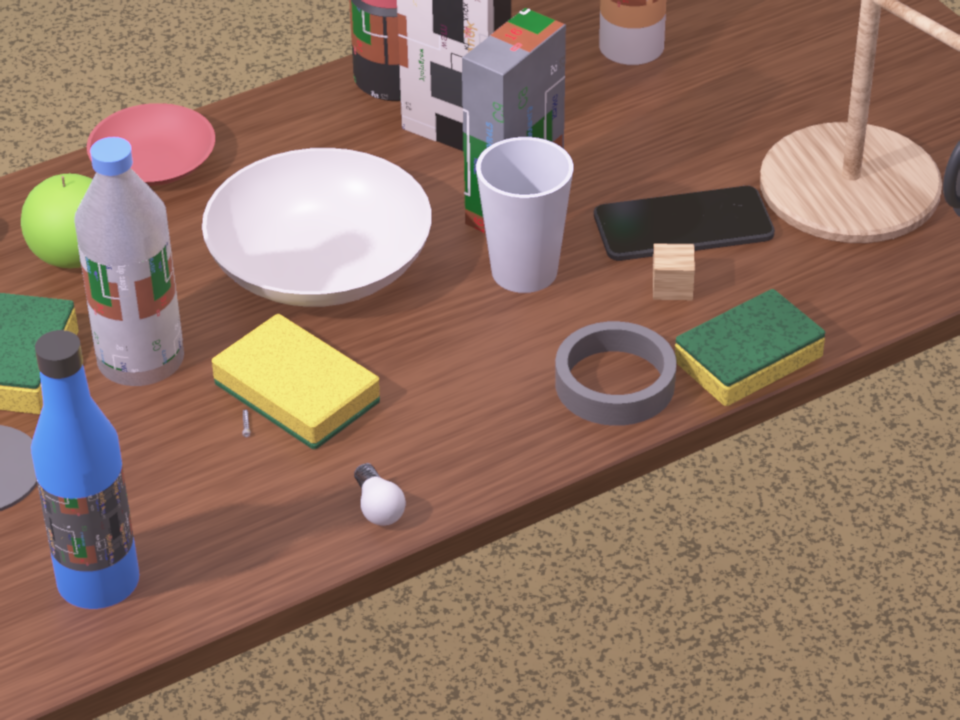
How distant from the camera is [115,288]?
1.867 m

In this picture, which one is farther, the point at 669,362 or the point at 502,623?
the point at 502,623

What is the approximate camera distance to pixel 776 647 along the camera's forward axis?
2.756 m

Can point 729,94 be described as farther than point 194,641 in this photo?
Yes

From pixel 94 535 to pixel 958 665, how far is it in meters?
1.318

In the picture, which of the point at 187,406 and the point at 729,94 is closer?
the point at 187,406

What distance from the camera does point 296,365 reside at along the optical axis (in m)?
1.912

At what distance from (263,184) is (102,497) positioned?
0.457 meters

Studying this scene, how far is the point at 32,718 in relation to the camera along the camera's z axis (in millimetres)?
1693

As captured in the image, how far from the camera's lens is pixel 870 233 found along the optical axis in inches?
80.53

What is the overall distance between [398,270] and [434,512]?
23.2 centimetres

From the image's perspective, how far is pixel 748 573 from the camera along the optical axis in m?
2.839

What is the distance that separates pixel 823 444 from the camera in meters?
2.993

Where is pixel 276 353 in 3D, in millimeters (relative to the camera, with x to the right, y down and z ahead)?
(-160, -5, 1922)

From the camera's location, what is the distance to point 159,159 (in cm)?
214.2

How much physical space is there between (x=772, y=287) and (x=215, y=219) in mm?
465

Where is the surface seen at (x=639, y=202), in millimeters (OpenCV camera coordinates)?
(136, -134, 2085)
